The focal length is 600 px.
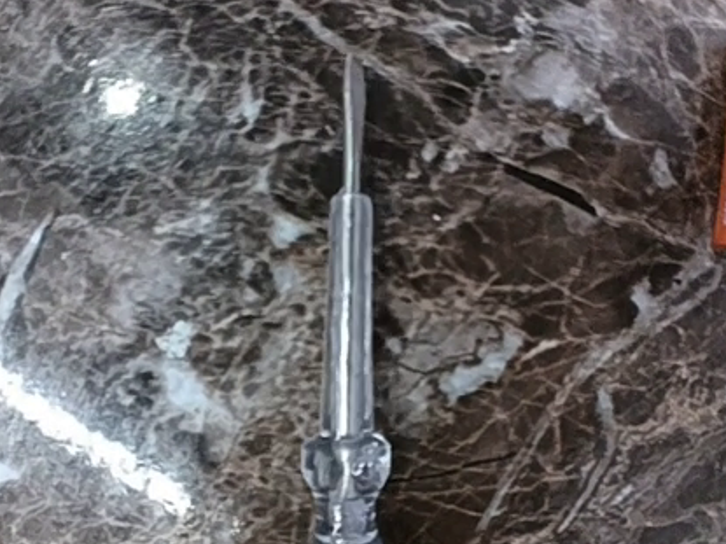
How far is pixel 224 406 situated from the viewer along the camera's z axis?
0.09 metres

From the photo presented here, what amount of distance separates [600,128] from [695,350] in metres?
0.04

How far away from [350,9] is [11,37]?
0.206 feet

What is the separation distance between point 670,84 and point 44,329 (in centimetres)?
11.8

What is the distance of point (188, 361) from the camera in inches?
3.61

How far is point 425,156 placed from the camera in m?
0.09

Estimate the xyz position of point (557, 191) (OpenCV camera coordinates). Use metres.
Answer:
(0.032, -0.013, 0.095)

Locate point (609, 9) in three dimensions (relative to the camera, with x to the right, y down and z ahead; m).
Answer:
(0.045, -0.048, 0.096)

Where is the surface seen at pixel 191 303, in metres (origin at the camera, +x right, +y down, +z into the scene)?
(-0.027, 0.005, 0.092)

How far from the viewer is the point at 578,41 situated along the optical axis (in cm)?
9.6

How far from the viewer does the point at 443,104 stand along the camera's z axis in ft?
0.31

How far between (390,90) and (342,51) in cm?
1.0

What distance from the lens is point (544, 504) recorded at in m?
0.09

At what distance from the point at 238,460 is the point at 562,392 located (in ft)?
0.18

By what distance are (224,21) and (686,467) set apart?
0.11 meters

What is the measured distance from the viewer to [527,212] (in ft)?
0.31

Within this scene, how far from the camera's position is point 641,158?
9.5 centimetres

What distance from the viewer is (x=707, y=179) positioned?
0.10 metres
